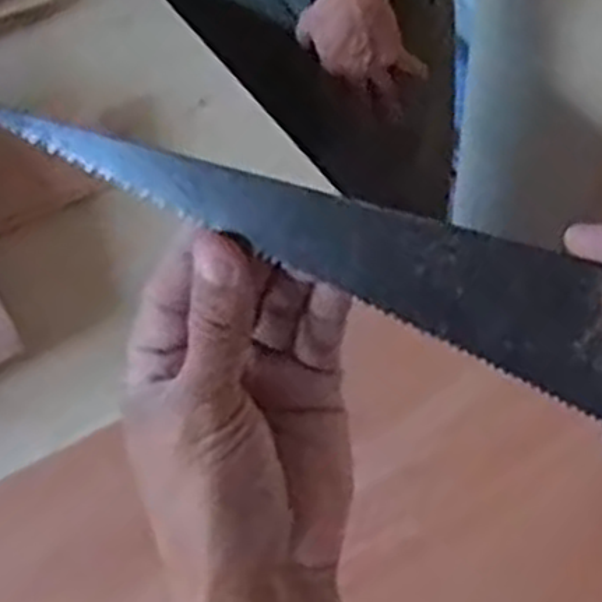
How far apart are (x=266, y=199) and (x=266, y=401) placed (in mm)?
76

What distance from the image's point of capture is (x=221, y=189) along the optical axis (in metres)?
0.330

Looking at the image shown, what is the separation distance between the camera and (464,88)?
4.940ft

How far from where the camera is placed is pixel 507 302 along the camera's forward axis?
307 mm

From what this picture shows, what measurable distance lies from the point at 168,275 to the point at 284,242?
46mm

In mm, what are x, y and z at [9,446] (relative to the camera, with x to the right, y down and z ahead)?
(-210, 107, 788)

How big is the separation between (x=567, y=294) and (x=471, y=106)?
1.257 meters

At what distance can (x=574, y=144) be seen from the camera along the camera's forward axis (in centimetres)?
148.2

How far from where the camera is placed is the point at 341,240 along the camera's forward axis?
32.1cm

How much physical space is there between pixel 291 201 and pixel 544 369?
0.308ft

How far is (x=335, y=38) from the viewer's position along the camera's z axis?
1.120 meters

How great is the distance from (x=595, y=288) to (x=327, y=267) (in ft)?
0.273

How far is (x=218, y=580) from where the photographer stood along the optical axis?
33.5 cm

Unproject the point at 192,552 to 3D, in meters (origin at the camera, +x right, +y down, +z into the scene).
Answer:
(-0.034, 0.081, 0.335)

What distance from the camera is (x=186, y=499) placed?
33.4 centimetres

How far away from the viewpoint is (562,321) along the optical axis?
304 mm

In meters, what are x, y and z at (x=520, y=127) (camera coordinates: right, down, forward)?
(0.323, -0.255, 1.495)

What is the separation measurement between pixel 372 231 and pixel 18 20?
35.73 inches
